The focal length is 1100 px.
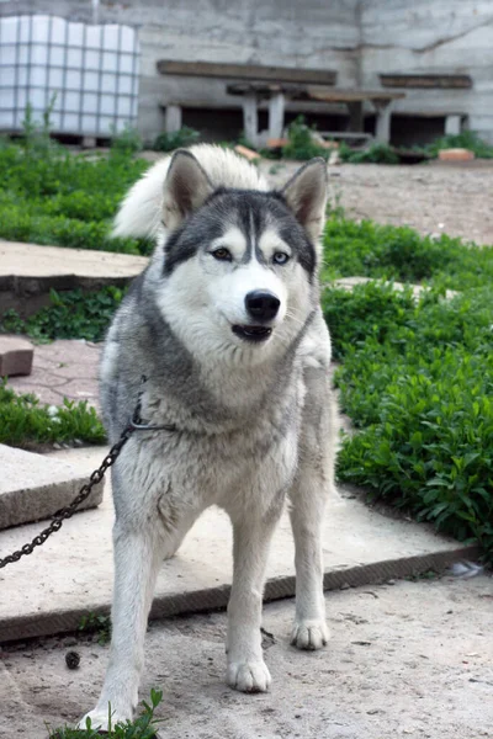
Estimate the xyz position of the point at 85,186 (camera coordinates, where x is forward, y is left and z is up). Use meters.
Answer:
(9.90, 1.45, 1.65)

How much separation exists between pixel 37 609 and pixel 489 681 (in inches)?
57.3

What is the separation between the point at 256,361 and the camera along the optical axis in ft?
10.3

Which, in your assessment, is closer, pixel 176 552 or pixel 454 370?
pixel 176 552

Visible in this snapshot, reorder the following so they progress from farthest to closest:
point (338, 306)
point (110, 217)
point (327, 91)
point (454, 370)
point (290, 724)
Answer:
point (327, 91) > point (110, 217) > point (338, 306) > point (454, 370) > point (290, 724)

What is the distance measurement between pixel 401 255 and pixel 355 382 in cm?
299

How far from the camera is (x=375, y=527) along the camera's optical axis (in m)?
4.61

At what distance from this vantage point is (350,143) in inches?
612

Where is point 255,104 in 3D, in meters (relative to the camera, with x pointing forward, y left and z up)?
(15.31, -0.13, 3.71)

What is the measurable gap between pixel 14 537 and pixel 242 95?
12684 mm

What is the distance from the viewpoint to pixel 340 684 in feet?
11.2

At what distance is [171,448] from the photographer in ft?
10.4

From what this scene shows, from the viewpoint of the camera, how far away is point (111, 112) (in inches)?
567

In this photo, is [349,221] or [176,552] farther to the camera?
[349,221]

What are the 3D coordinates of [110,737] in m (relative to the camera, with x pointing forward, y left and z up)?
(2.84, 0.35, -0.95)

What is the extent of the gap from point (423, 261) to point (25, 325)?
331cm

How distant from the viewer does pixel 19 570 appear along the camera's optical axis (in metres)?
3.84

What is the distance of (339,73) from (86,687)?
47.7 ft

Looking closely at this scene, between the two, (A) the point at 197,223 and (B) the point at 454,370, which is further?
(B) the point at 454,370

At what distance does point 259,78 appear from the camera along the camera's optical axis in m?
15.5

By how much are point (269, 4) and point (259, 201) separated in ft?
44.3

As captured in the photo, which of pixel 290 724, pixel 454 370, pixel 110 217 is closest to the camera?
pixel 290 724

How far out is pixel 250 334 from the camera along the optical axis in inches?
119
